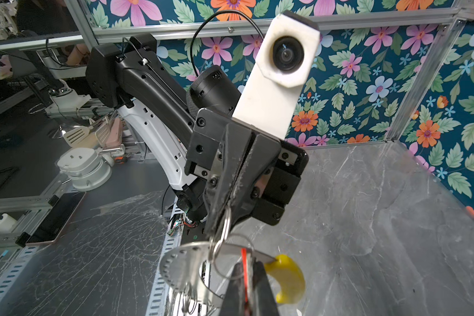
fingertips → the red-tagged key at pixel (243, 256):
0.4 in.
